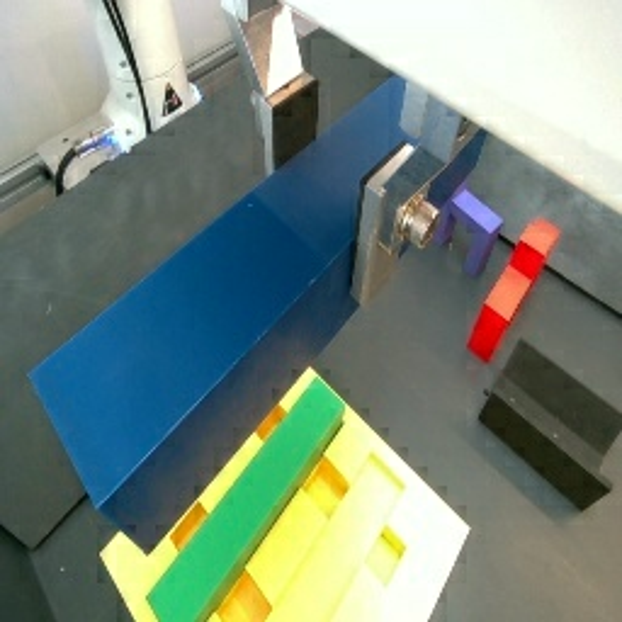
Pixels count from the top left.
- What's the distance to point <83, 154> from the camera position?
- 59.7 cm
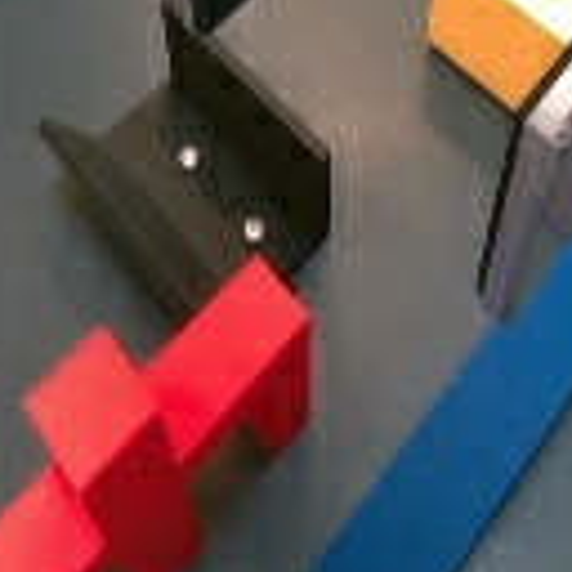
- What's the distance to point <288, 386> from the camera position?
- 28.0 cm
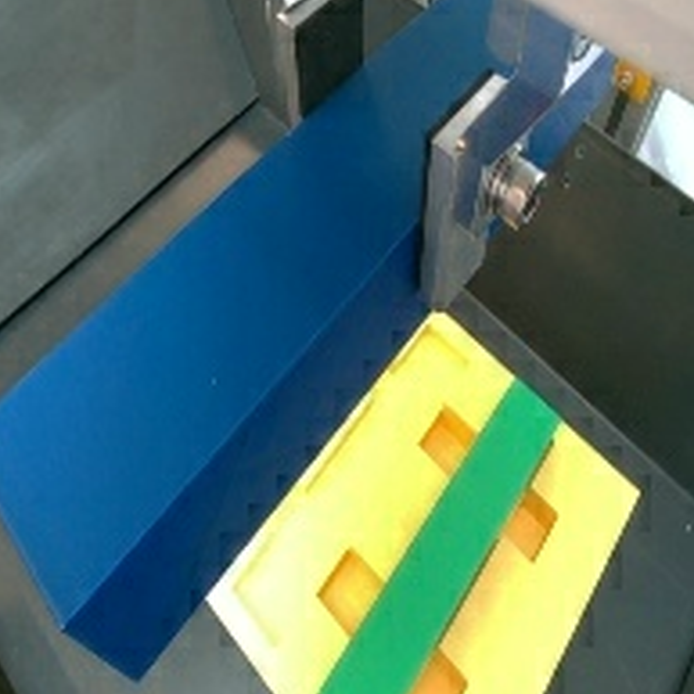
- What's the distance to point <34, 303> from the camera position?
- 50.0 cm
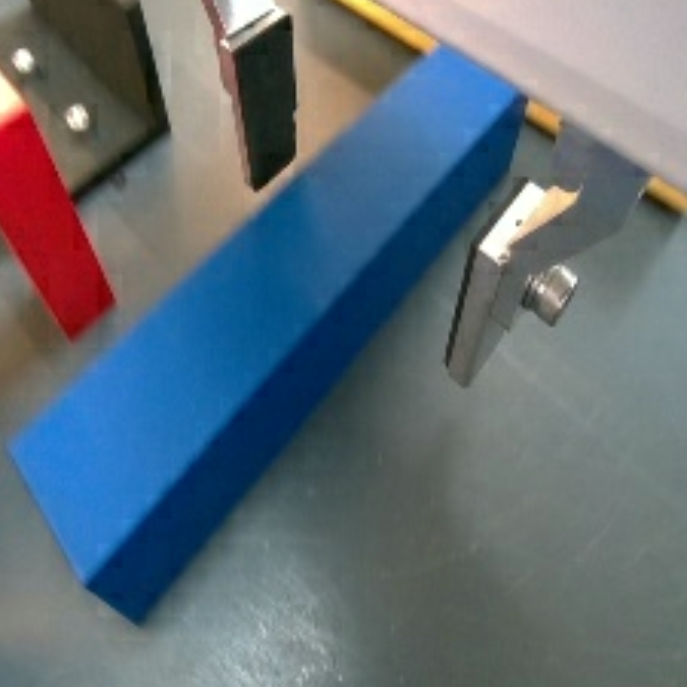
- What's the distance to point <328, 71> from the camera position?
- 24.6 cm
